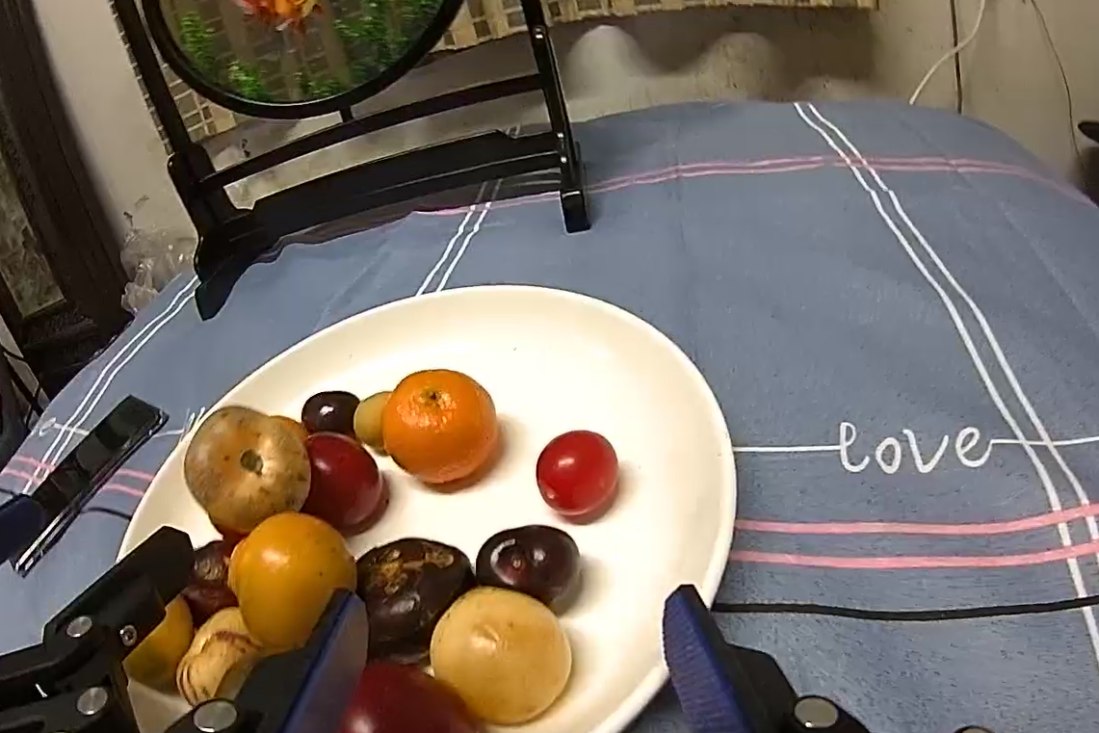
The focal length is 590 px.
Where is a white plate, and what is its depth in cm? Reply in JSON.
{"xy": [698, 437], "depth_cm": 19.3}
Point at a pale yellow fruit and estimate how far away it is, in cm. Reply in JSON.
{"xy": [498, 655], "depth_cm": 14.6}
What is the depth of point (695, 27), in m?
0.80
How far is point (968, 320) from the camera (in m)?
0.22
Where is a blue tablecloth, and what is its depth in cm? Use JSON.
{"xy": [959, 281], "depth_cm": 24.2}
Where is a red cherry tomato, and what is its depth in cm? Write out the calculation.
Location: (576, 472)
Edge pixels: (577, 431), (577, 523)
Span in the image = 523 - 431 = 92 px
Actual span ≈ 3.2 cm
Depth = focal length · actual span / span in the image = 590 · 3.2 / 92 = 20.5 cm
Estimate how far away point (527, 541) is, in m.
0.17
